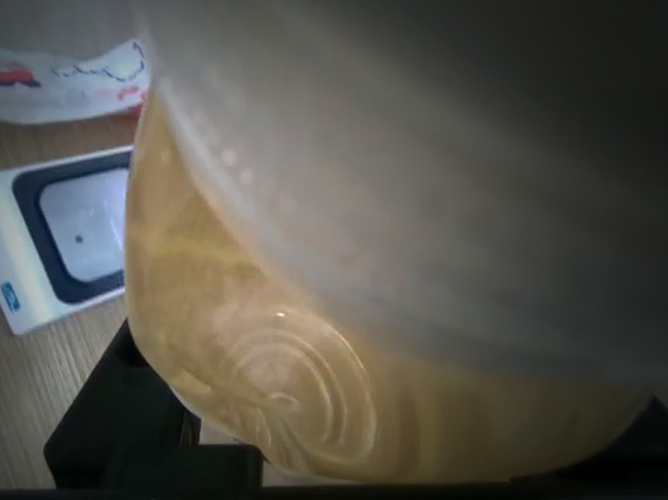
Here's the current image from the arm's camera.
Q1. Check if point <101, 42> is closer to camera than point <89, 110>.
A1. Nope.

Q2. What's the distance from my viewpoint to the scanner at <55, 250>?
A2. 25.5 cm.

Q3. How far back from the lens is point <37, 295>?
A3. 24.8 cm.

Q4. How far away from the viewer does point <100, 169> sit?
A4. 28.2 cm.

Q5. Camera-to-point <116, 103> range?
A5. 29.4 cm.

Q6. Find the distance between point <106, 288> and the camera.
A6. 26.9 cm.

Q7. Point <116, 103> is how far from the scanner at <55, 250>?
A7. 10.8 cm.

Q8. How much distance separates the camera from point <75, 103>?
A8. 28.1 cm.

